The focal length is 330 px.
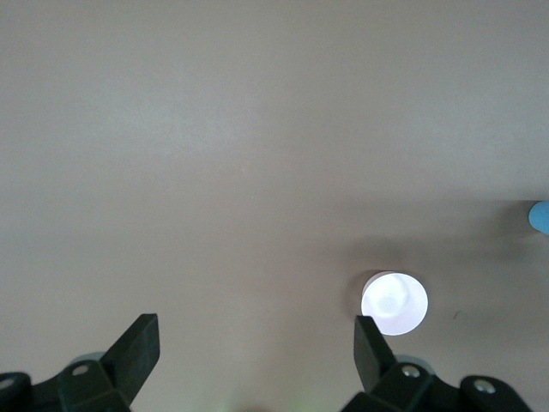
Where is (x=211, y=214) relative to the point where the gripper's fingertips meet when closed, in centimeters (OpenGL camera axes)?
(-11.2, 5.4, -45.5)

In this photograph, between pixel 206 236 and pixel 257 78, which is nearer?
pixel 257 78

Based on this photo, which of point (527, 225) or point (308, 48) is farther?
point (527, 225)

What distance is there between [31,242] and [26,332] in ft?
0.63

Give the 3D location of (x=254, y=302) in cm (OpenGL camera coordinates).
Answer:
(-4.4, -18.0, -64.4)

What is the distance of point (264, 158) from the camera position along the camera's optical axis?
1.968 ft

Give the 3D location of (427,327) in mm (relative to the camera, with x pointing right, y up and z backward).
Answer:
(293, -229, -643)

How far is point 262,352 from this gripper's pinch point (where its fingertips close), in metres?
0.54

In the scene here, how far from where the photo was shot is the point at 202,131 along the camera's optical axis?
23.44 inches

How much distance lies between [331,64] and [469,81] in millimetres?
240

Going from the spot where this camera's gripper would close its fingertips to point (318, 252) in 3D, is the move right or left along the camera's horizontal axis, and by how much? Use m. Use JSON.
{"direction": "right", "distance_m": 0.088}

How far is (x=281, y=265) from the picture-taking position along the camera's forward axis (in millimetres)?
631

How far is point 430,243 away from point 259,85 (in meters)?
0.42

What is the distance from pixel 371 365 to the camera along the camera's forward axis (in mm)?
124

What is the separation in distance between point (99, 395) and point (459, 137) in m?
0.64

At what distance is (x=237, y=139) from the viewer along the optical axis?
596 millimetres

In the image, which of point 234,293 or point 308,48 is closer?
point 308,48

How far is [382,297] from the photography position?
0.63 meters

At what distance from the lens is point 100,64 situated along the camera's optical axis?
0.58 meters

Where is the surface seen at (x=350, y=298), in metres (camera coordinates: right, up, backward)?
(0.141, -0.170, -0.637)

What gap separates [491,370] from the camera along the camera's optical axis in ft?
2.14

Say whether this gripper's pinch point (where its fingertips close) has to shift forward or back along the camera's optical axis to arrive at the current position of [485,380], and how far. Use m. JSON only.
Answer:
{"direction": "back", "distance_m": 0.067}

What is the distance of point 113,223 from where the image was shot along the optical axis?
62.7 centimetres

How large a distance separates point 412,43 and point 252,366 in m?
0.67

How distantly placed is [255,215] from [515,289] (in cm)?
51.2
